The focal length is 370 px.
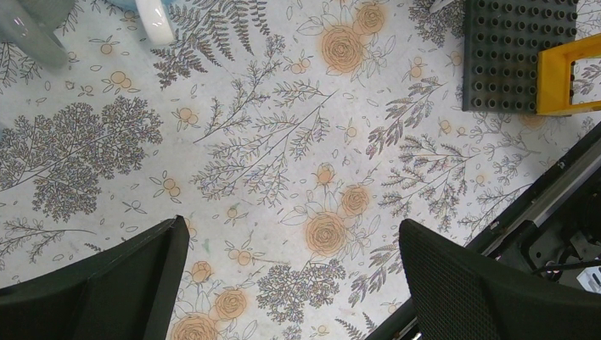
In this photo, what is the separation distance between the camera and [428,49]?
1.182 ft

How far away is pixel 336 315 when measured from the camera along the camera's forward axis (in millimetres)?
344

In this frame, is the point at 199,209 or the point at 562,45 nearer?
the point at 199,209

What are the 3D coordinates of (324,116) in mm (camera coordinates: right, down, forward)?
(22, -49, 337)

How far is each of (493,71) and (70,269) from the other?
393 millimetres

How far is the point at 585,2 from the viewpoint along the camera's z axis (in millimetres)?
402

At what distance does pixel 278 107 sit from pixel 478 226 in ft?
0.788

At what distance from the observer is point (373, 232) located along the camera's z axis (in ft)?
1.151

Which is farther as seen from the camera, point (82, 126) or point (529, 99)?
point (529, 99)

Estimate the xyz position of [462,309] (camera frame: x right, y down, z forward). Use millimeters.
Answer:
(41, 35, 91)

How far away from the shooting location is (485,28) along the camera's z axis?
0.364 m

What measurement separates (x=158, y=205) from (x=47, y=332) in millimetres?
250

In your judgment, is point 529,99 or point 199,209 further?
point 529,99

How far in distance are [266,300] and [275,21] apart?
0.250 m

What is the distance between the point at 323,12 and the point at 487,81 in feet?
0.583

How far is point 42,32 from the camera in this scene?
0.226 m

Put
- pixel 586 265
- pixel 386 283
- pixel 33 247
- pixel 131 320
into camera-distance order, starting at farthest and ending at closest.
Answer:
pixel 586 265, pixel 386 283, pixel 33 247, pixel 131 320

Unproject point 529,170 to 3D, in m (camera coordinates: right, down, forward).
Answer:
(0.245, 0.001, 0.391)

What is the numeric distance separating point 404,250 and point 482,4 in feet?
1.065

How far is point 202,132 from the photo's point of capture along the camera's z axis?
1.024ft

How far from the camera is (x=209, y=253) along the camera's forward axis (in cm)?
31.6

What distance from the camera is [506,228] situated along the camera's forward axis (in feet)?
1.306

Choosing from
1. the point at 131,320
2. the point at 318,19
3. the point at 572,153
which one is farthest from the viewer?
the point at 572,153
